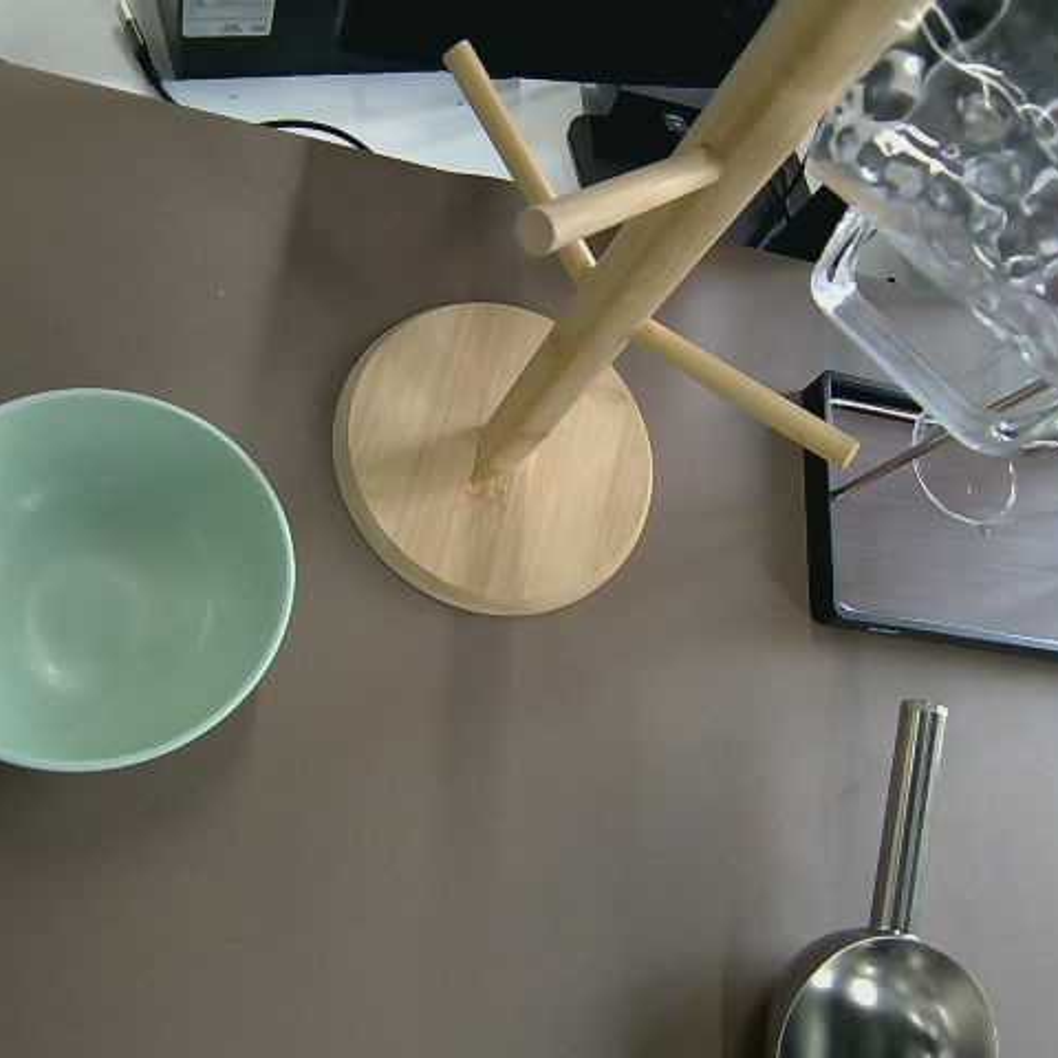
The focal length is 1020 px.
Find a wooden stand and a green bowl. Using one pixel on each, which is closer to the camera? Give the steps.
Wooden stand: pixel (492, 452), depth ≈ 43.6 cm
Green bowl: pixel (80, 578), depth ≈ 38.4 cm
Comparison: 38.4 < 43.6
Answer: green bowl
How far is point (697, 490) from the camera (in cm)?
49.4
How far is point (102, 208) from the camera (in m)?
0.449
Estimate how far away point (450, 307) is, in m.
0.473
